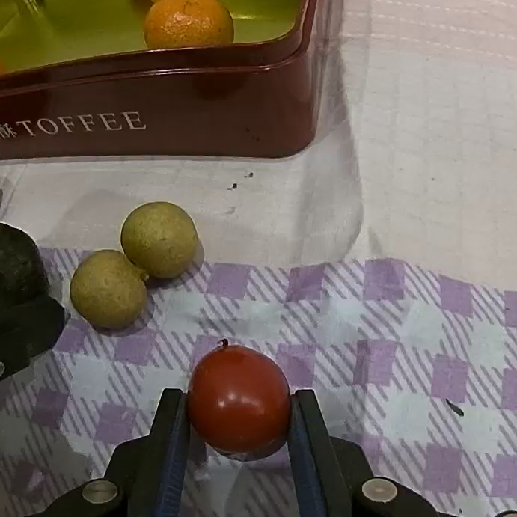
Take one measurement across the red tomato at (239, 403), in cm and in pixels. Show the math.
Physical size ≈ 2.8 cm
Edge pixels: (223, 455), (257, 351)
Size in pixels = √((257 − 223)² + (455 − 351)²) = 109 px
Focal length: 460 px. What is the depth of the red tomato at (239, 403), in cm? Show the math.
Depth = focal length × physical size / size in pixels = 460 × 2.8 / 109 = 11.8 cm
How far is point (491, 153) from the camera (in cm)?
15.3
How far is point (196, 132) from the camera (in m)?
0.16
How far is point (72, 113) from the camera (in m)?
0.16
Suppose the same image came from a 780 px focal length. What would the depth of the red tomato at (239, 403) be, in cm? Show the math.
Depth = focal length × physical size / size in pixels = 780 × 2.8 / 109 = 20.0 cm
